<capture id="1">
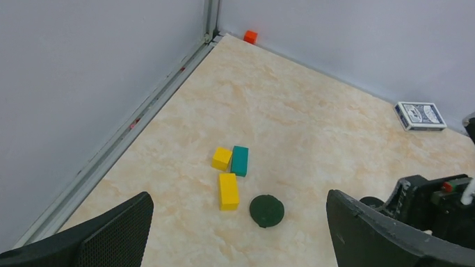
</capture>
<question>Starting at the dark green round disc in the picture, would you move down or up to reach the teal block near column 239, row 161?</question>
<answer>up</answer>
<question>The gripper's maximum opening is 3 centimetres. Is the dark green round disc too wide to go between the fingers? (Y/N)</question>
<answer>Y</answer>
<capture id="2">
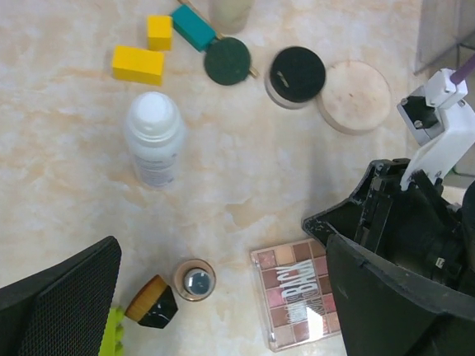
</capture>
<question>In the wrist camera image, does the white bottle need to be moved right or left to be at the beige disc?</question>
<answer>right</answer>
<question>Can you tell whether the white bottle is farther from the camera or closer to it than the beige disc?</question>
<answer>closer</answer>
